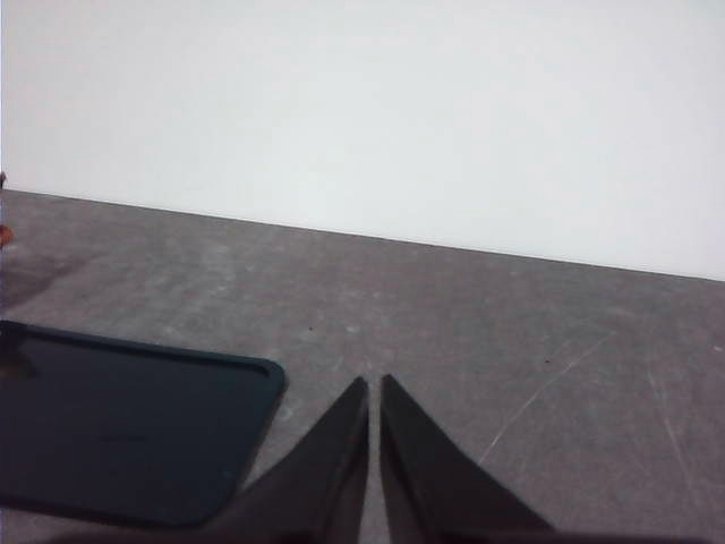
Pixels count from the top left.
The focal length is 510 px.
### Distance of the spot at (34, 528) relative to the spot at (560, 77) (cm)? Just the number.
66.9

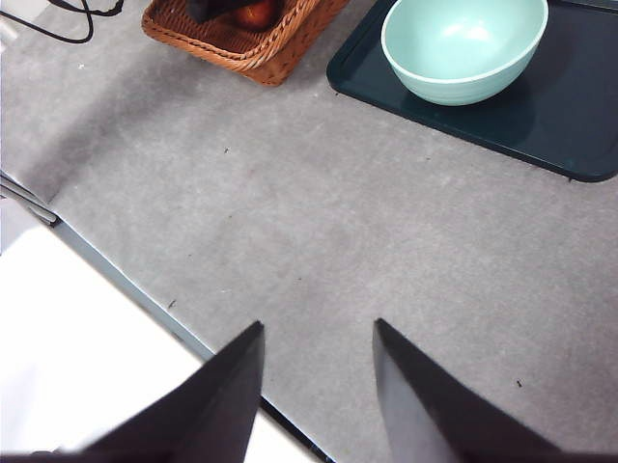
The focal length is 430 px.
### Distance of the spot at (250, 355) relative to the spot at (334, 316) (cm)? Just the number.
22.9

